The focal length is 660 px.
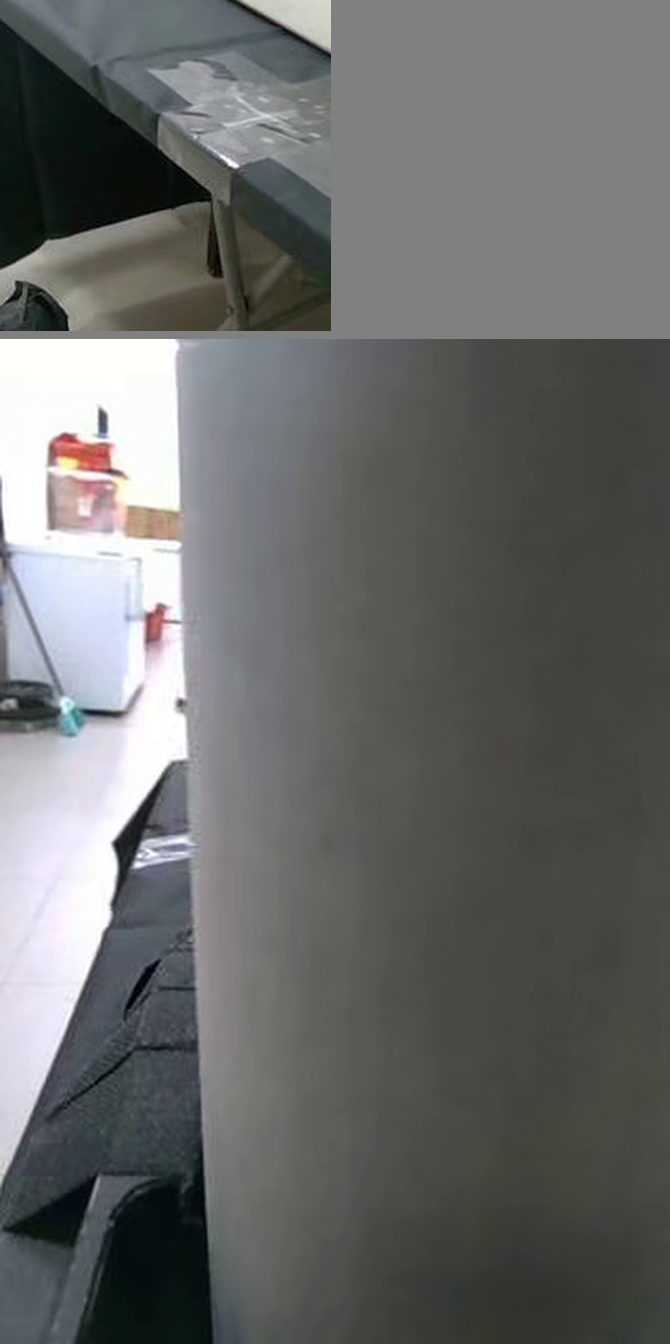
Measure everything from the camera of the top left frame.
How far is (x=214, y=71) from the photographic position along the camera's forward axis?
1.124 ft

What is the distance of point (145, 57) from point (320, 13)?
3.94 inches

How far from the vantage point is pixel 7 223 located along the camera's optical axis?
38.84 inches

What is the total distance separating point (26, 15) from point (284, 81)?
0.586ft

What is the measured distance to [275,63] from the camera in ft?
1.166

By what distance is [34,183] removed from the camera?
0.987m

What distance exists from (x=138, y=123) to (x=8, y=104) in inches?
24.71

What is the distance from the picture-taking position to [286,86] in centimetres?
32.7

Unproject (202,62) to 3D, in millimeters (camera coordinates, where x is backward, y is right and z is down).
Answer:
(-354, 21, -54)

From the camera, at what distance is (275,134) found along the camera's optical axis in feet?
0.922

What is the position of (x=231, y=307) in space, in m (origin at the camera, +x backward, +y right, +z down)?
(-0.679, 0.071, 0.151)

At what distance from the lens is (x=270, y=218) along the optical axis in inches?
9.41

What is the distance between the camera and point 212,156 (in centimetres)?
26.8

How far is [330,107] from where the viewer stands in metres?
0.306

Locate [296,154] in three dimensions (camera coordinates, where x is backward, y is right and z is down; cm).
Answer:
(-26.6, 5.4, -0.4)
